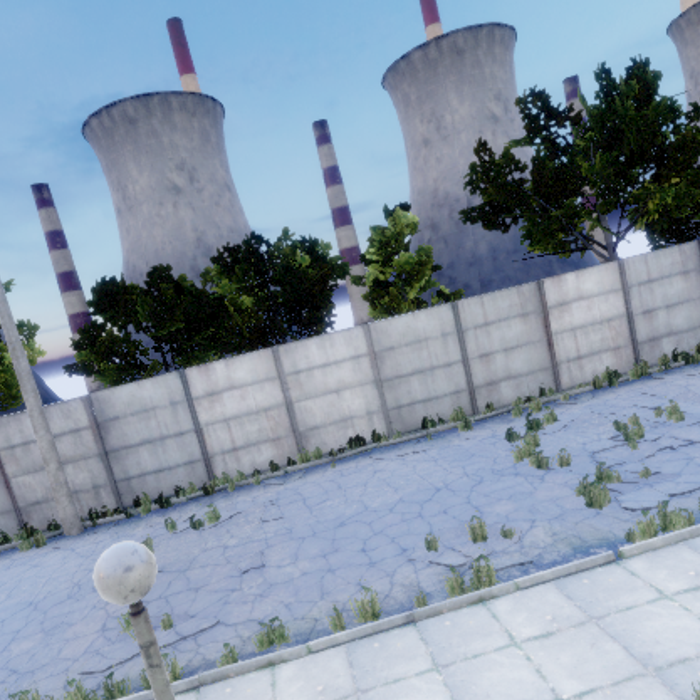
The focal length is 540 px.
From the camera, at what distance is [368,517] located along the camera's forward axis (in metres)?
11.2

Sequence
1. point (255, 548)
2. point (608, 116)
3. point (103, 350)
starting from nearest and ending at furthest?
point (255, 548)
point (103, 350)
point (608, 116)

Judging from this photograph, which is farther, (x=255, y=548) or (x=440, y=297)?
(x=440, y=297)

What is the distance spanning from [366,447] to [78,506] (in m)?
8.99

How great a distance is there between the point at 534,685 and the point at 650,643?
142 cm

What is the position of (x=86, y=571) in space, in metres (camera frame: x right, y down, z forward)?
(-6.04, 5.09, 11.75)

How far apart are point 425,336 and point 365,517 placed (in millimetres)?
7398

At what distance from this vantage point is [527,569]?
793cm

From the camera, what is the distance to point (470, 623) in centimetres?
695

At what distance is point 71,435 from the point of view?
15540 mm

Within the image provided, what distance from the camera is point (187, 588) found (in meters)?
9.79

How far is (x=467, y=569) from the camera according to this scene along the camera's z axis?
8.29 meters

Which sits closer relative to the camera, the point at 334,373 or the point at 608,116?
the point at 334,373

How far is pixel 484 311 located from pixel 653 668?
12.7m

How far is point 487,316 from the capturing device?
1742 cm

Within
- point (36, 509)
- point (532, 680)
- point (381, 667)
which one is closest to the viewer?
point (532, 680)

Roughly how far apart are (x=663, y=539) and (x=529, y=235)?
17.5 metres

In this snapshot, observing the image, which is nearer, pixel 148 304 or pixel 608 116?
pixel 148 304

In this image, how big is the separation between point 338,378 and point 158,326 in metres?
6.47

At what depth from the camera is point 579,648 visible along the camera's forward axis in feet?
20.0

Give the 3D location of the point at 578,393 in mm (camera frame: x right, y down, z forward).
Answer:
(7181, 1446, 17262)

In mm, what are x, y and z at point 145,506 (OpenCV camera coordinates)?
(-5933, 4548, 15031)

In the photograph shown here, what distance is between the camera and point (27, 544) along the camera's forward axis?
46.8 ft
